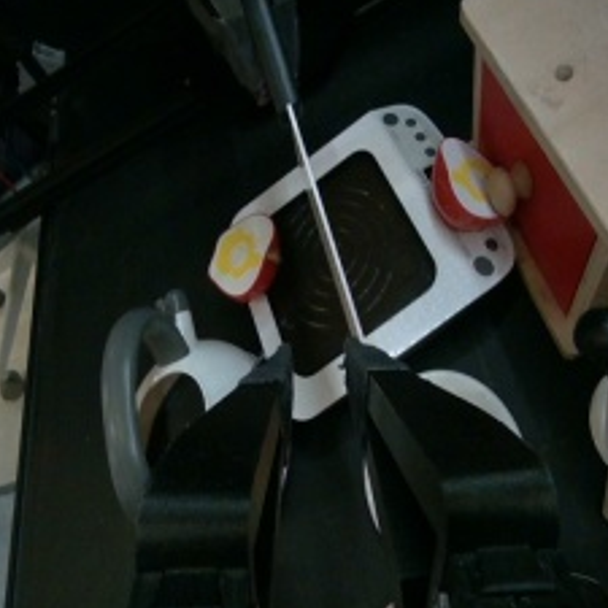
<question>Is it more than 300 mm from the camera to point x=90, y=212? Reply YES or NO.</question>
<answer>YES</answer>
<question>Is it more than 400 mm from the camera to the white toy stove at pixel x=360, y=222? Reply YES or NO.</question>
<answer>NO</answer>
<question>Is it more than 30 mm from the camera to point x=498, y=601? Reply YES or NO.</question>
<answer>YES</answer>
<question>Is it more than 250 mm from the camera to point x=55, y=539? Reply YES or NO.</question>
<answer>YES</answer>
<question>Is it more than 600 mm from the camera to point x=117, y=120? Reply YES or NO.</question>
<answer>NO</answer>
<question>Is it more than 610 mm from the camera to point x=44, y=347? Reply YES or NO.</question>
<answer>NO</answer>
